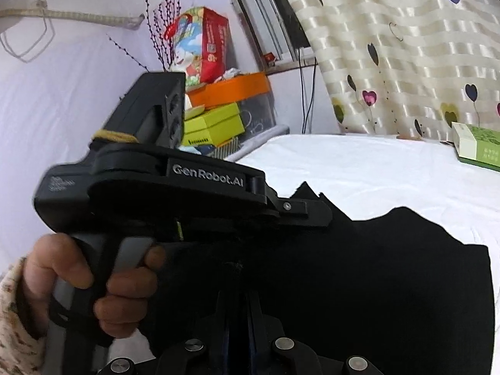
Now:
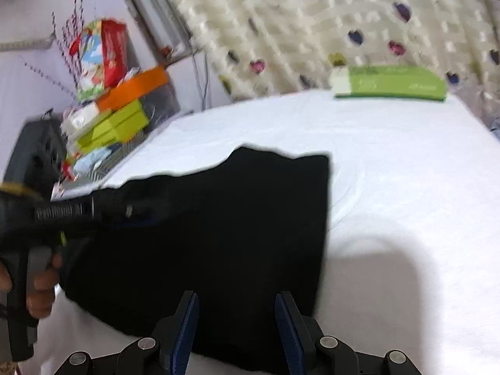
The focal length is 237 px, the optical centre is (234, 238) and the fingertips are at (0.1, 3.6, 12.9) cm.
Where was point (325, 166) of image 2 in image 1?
[487, 260]
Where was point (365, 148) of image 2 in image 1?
out of view
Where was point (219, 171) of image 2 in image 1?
[378, 227]
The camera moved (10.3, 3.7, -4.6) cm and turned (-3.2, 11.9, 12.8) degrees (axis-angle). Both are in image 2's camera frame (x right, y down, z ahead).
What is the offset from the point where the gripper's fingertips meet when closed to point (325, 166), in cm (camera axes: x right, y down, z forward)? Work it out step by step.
Match in image 1: (487, 260)
Lens distortion: too large to triangulate
Estimated depth: about 21.3 cm
Right of the camera: about 9.0 cm
Down from the camera: about -7.1 cm
From the fingertips = (right, down, depth) - fingertips = (9.0, -7.1, 21.3) - (0.1, 3.6, 12.9) = (8.9, -10.7, 8.4) cm
Is that point where the fingertips would close? no
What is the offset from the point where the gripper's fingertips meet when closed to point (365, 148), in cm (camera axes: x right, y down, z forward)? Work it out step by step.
Match in image 1: out of view, so can't triangulate
Estimated depth: about 22.4 cm
Right of the camera: about 14.8 cm
Down from the camera: about -10.2 cm
From the fingertips = (right, down, depth) - fingertips = (14.8, -10.2, 22.4) - (0.1, 3.6, 12.9) = (14.7, -13.8, 9.5) cm
Is that point where the fingertips would close? no
